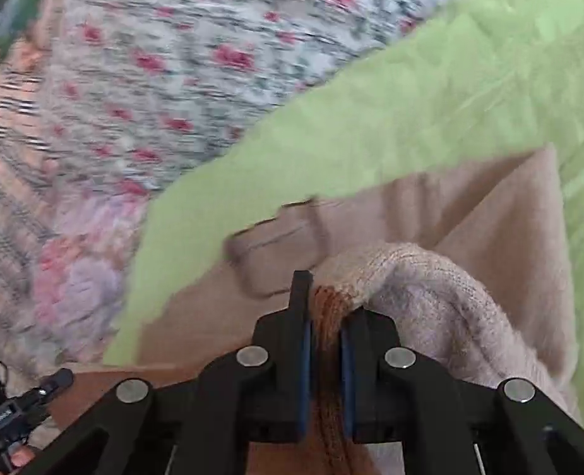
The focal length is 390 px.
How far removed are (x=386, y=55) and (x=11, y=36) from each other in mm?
979

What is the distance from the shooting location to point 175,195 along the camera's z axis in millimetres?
631

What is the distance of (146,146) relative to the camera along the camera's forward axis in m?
0.595

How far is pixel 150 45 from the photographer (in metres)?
0.406

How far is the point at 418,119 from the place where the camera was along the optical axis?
30.1 cm

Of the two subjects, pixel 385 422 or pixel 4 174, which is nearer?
pixel 385 422

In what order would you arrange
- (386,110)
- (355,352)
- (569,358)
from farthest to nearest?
(386,110), (569,358), (355,352)

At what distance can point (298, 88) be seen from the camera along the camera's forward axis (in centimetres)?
42.7

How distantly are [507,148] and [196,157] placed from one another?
0.460 metres

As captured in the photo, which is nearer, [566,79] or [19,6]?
[566,79]

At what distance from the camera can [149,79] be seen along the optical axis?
0.456m

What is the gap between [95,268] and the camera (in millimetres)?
689

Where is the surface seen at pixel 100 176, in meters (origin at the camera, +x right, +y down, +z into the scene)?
(-0.398, -0.114, 0.730)

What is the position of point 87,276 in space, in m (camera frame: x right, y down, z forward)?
(-0.396, 0.086, 0.684)

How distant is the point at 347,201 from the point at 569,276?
19.9cm

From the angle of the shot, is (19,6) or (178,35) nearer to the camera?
(178,35)

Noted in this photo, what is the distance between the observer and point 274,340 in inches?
3.67

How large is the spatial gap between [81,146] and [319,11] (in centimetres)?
53.8

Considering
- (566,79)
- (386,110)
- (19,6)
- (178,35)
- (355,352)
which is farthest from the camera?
(19,6)

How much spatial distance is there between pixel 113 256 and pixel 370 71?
586mm

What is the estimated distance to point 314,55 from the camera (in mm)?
390

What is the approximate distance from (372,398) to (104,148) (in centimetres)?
69.2

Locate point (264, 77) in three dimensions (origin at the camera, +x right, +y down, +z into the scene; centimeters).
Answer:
(-3.5, -18.7, 43.1)
